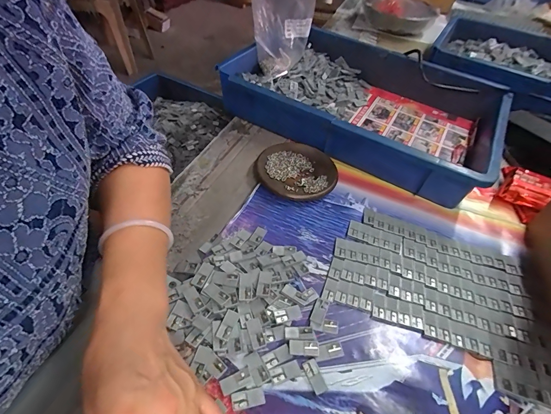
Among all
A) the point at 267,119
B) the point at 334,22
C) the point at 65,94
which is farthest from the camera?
the point at 334,22

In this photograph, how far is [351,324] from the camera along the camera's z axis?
331mm

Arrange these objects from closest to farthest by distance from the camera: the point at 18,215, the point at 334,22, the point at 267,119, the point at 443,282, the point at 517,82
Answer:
the point at 18,215, the point at 443,282, the point at 267,119, the point at 517,82, the point at 334,22

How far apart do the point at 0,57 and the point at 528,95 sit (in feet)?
2.28

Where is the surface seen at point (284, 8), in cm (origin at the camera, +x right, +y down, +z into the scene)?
(1.6, -34.6, 56.3)

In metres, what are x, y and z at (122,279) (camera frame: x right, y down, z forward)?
(-0.124, 0.058, 0.261)

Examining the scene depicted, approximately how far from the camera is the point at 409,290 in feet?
1.19

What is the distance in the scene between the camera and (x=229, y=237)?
38.5cm

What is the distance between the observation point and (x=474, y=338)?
0.33 m

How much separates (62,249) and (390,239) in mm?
347

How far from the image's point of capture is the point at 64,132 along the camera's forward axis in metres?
0.22

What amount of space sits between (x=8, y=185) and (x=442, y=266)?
0.42 m

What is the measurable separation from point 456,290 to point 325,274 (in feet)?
0.49

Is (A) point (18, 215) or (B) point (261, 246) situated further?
(B) point (261, 246)

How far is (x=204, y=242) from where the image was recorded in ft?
1.24

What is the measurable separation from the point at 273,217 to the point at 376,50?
1.433 feet

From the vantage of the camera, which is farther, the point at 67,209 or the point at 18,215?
the point at 67,209

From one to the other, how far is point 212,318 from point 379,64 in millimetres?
573

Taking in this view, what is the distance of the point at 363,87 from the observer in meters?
0.67

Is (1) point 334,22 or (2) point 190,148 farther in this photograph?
(1) point 334,22

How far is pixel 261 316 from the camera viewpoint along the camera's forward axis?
1.044 ft

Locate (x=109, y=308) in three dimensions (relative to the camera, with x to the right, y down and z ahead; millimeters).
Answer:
(-125, 76, 243)

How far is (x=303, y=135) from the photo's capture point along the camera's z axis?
19.21 inches
